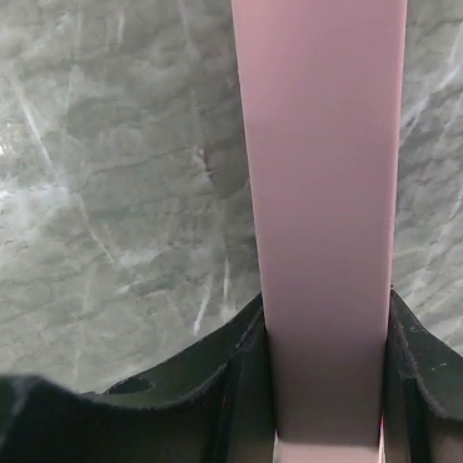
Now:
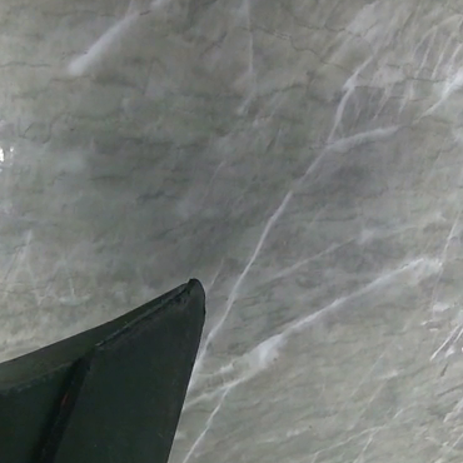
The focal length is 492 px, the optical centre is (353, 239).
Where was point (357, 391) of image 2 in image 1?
hidden
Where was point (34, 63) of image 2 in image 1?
out of view
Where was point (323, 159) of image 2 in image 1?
out of view
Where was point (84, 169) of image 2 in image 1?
out of view
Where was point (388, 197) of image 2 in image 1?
out of view
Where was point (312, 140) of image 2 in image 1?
out of view
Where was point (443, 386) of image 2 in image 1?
hidden
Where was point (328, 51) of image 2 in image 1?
out of view
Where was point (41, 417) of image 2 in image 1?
on the gripper
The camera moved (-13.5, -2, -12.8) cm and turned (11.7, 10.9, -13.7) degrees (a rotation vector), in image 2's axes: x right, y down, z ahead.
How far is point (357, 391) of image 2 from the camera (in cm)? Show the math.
In image 1: hidden, so can't triangulate
Depth ~ 25.5 cm
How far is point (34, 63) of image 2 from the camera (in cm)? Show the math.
In image 1: out of view, so can't triangulate
Depth ~ 12.9 cm
